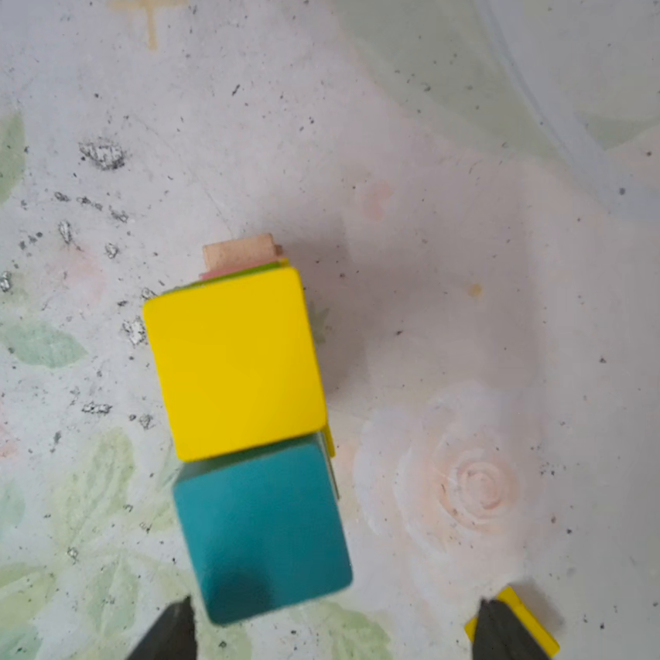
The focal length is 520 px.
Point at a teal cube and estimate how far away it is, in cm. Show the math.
Position in the image: (254, 502)
Opposite edges: (244, 450), (281, 607)
Size in pixels = sqrt((281 - 244)^2 + (607 - 450)^2) = 161 px
Actual size: about 3.0 cm
Depth = focal length * actual size / size in pixels = 520 * 3.0 / 161 = 9.7 cm
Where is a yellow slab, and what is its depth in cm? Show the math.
Position in the image: (228, 331)
Opposite edges: (217, 280), (257, 445)
Size in pixels = sqrt((257 - 217)^2 + (445 - 280)^2) = 170 px
Actual size: about 3.0 cm
Depth = focal length * actual size / size in pixels = 520 * 3.0 / 170 = 9.2 cm
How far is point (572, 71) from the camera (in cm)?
22.8
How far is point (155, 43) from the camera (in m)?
0.214
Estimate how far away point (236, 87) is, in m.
0.218
